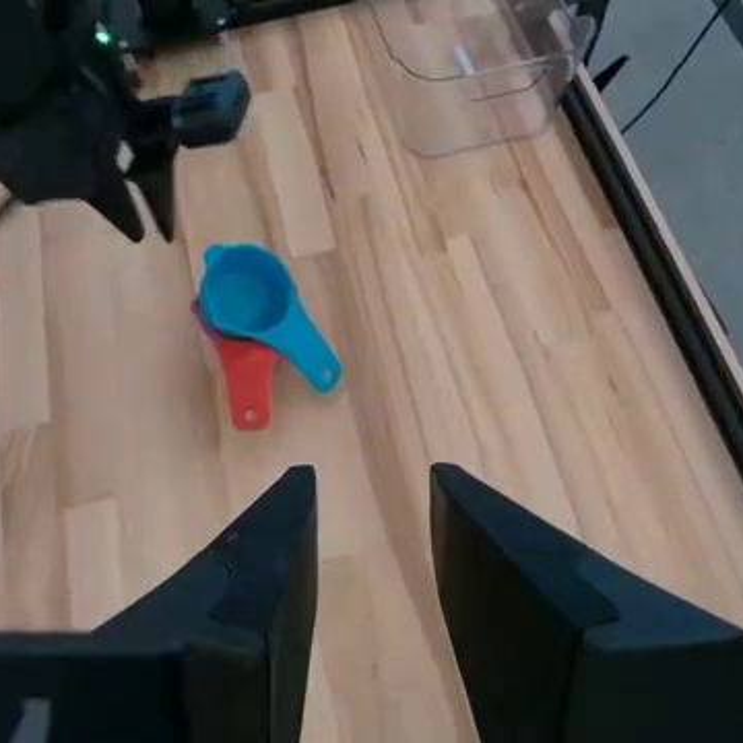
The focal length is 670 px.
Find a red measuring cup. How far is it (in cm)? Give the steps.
Position in the image: (246, 358)
Endpoints: (221, 367), (274, 349)
Apparent span = √((274 − 221)² + (367 − 349)²) = 56 px
Actual span ≈ 4.2 cm
Depth = focal length × actual span / apparent span = 670 × 4.2 / 56 = 50.2 cm
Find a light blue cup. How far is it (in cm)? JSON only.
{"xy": [250, 302], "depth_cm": 52.4}
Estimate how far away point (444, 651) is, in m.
0.483
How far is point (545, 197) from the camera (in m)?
0.625
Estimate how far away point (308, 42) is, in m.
0.722
